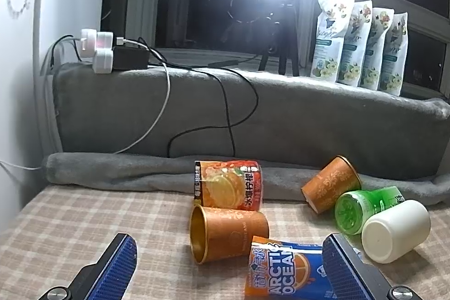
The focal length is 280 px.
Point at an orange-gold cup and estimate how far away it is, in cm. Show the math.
Position in the image: (331, 183)
Endpoints: (320, 170), (339, 197)
Span in pixels = sqrt((339 - 320)**2 + (197 - 170)**2) = 33 px
Real span ~ 5.2 cm
Depth = focal length * real span / span in pixels = 280 * 5.2 / 33 = 44.1 cm
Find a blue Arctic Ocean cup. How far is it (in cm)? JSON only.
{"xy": [288, 274], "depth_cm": 25.9}
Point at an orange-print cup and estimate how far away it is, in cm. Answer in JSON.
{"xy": [231, 185], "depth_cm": 38.6}
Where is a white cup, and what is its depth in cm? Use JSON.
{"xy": [395, 230], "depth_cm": 31.0}
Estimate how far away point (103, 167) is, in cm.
45.0
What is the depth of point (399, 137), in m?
0.496
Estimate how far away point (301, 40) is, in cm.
113.7
